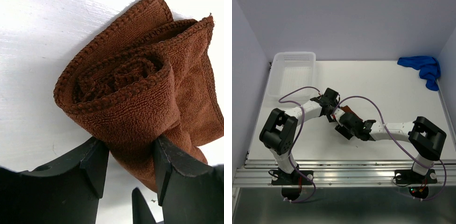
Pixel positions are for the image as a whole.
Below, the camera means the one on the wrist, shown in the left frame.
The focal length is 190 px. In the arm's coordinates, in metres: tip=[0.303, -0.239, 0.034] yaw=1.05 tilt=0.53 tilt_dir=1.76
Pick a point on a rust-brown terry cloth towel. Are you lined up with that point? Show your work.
Rust-brown terry cloth towel: pixel (141, 89)
Spot straight below the gripper: (130, 132)
Gap right in the picture ≈ -0.004 m
Gap up in the picture ≈ 0.049 m
Picture right, in the arm's axes = (cos(yaw), sin(yaw)) = (cos(1.05), sin(1.05)) = (0.498, 0.867)
Picture up, in the arm's axes = (-sin(yaw), cos(yaw)) = (-0.867, 0.498)
Move = gap right * picture right + gap up * picture up = -0.004 * (0.498, 0.867) + 0.049 * (-0.867, 0.498) = (-0.044, 0.021) m
Target = tip + move = (0.303, -0.239) + (-0.044, 0.021) = (0.259, -0.218) m
Distance to move = sqrt((-0.044)^2 + 0.021^2) = 0.049 m
Lined up (within 0.02 m)? 0.049 >= 0.02, so no
